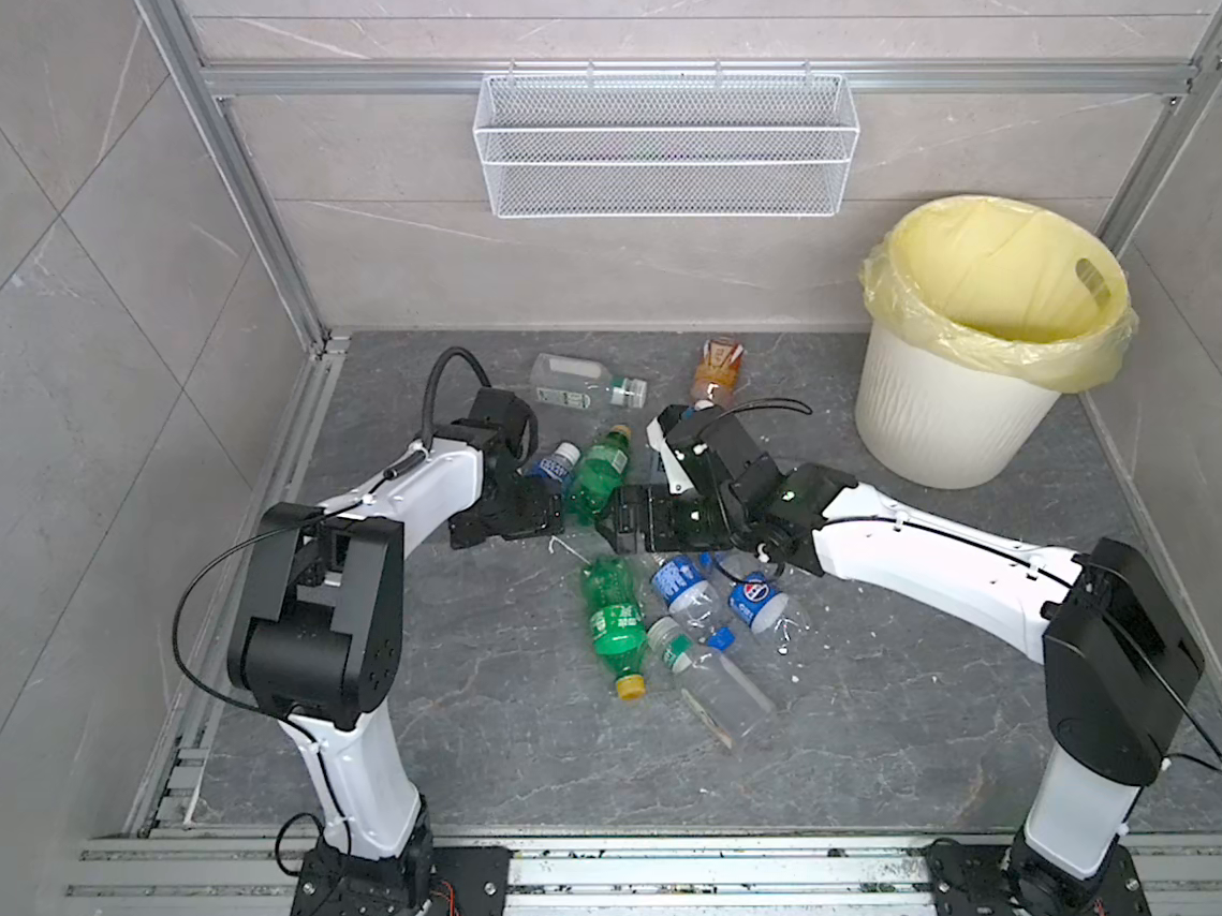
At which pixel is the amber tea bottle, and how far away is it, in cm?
(719, 359), 112.2 cm
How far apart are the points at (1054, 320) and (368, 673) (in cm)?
90.5
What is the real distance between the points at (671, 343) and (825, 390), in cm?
24.8
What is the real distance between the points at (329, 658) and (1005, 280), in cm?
89.5
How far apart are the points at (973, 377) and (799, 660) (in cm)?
37.4
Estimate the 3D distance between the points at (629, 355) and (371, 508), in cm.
68.8
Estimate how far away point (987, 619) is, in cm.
51.9
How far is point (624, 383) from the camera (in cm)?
110.7
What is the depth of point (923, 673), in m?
0.890
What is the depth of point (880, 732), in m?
0.851
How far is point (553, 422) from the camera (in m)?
1.120
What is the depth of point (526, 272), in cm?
118.6
